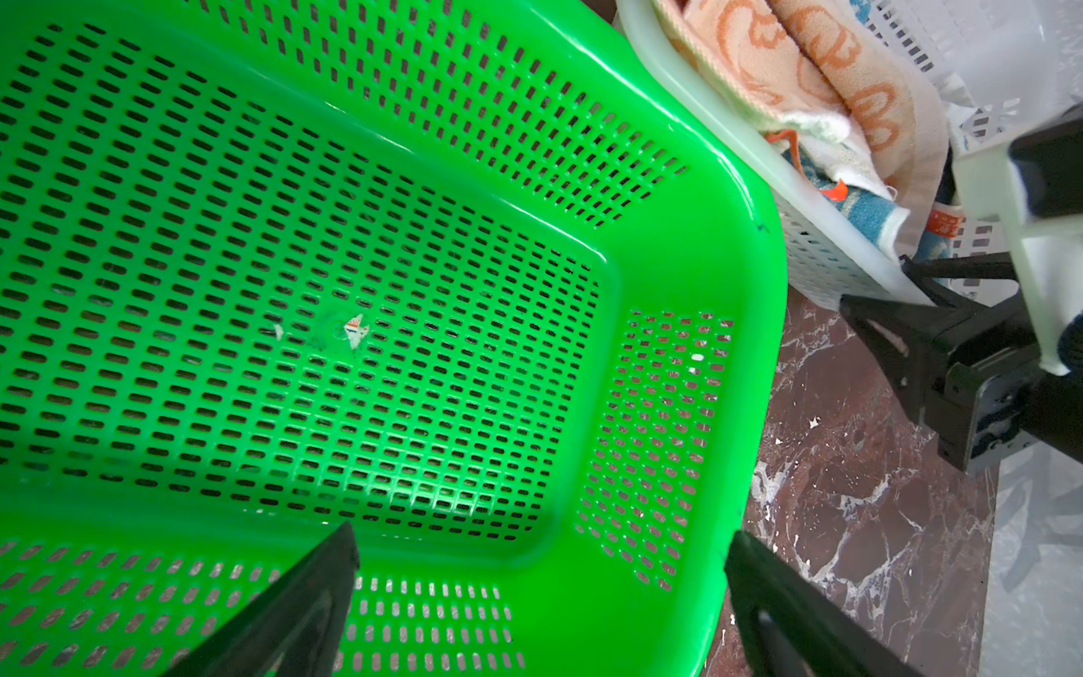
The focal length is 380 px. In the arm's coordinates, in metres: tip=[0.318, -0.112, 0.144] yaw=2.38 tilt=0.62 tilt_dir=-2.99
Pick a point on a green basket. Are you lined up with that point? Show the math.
Green basket: at (392, 269)
Spot straight below the gripper: (441, 436)
Gap right in the image ≈ -0.026 m
Gap up in the image ≈ 0.086 m
Image right, in the arm's axes = (cos(yaw), sin(yaw)) = (cos(2.38), sin(2.38)) = (-0.724, 0.690)
Image up, in the arm's axes = (-sin(yaw), cos(yaw)) = (-0.690, -0.724)
Move = gap right × image right + gap up × image up = -0.026 × (-0.724, 0.690) + 0.086 × (-0.690, -0.724) = (-0.041, -0.080) m
Target = tip + move = (0.318, -0.112) + (-0.041, -0.080) = (0.277, -0.192) m
Distance to move = √((-0.041)² + (-0.080)²) = 0.090 m
Lined up (within 0.02 m)? 0.090 ≥ 0.02, so no
